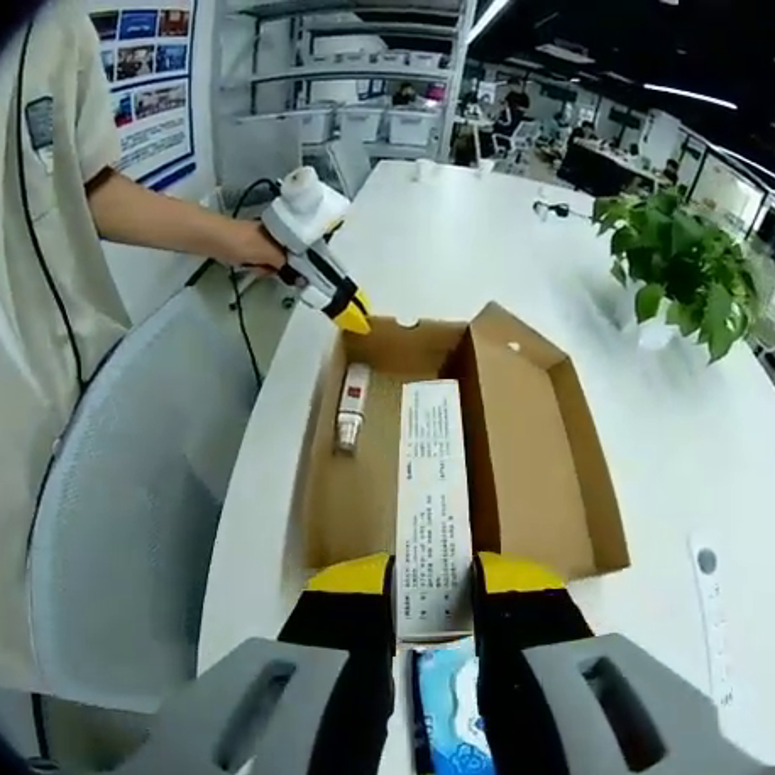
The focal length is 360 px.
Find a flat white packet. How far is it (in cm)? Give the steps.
Position in the image: (434, 516)
Opposite edges: (398, 512), (469, 512)
Span in the image = 469 − 398 = 71 px
True span ≈ 2.6 cm
Depth = focal length × true span ÷ span in the image = 360 × 2.6 ÷ 71 = 13.2 cm
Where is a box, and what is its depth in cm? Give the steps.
Position in the image: (450, 449)
Opposite edges: (398, 512), (467, 512)
Span in the image = 467 − 398 = 69 px
True span ≈ 2.5 cm
Depth = focal length × true span ÷ span in the image = 360 × 2.5 ÷ 69 = 13.0 cm
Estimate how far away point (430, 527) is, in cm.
12.1
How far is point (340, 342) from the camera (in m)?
0.395
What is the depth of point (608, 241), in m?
0.994
